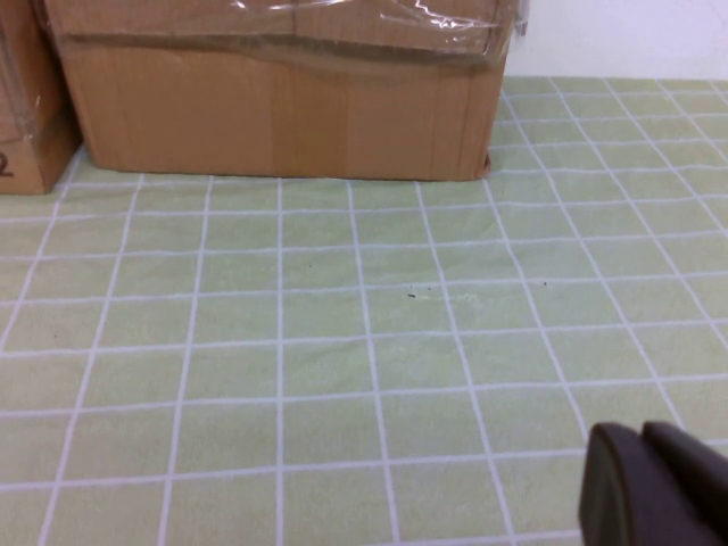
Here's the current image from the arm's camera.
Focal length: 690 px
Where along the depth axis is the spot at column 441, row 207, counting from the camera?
18.5 in
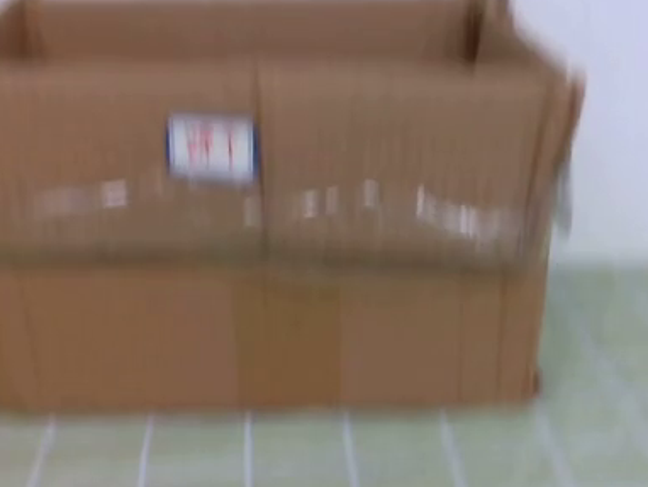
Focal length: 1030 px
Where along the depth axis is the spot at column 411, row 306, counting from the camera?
18.9 in
